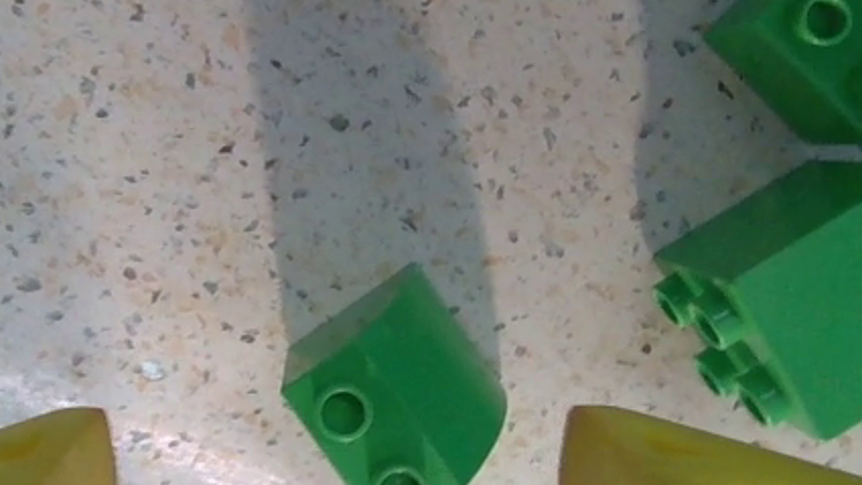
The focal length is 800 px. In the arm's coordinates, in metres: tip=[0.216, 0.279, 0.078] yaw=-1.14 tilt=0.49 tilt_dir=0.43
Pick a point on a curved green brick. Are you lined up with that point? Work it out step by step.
Curved green brick: pixel (392, 390)
Going straight down, the gripper lands at: (336, 402)
Offset right in the picture ≈ 0.008 m
Offset up in the picture ≈ 0.002 m
Picture right, in the arm's axes = (cos(yaw), sin(yaw)) = (cos(-1.14), sin(-1.14)) = (0.418, -0.909)
Picture up, in the arm's axes = (-sin(yaw), cos(yaw)) = (0.909, 0.418)
Move = offset right * picture right + offset up * picture up = 0.008 * (0.418, -0.909) + 0.002 * (0.909, 0.418) = (0.005, -0.006) m
Target = tip + move = (0.216, 0.279) + (0.005, -0.006) = (0.221, 0.273) m
Distance to move = sqrt(0.005^2 + (-0.006)^2) = 0.008 m
Lined up (within 0.02 m)? 0.008 < 0.02, so yes
